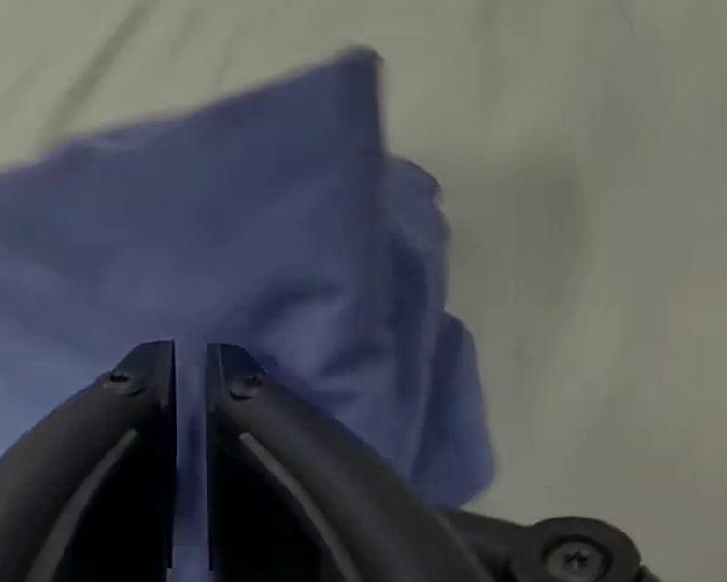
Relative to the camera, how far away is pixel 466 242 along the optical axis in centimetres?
15.4

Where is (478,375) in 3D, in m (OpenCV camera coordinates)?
(0.030, 0.022, 0.137)

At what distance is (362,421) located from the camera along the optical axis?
116mm

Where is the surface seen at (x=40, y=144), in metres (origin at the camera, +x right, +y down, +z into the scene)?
(-0.169, -0.072, 0.236)

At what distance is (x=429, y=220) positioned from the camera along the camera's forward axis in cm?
14.8

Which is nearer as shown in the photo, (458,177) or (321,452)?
(321,452)

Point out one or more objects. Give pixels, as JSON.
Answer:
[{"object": "blue shirt", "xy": [139, 243]}]

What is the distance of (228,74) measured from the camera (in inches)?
8.40

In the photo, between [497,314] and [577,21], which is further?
[577,21]

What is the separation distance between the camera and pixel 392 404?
11.9 centimetres

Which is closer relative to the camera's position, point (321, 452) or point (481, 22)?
point (321, 452)

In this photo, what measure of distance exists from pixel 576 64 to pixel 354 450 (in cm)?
14.6

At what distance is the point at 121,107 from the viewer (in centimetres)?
22.7

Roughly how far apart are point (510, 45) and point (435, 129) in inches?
1.74

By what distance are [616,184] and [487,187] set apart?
39 mm

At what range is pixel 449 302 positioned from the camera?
0.489 feet

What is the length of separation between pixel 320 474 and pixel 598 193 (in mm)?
114

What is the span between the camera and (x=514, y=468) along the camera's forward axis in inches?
5.07
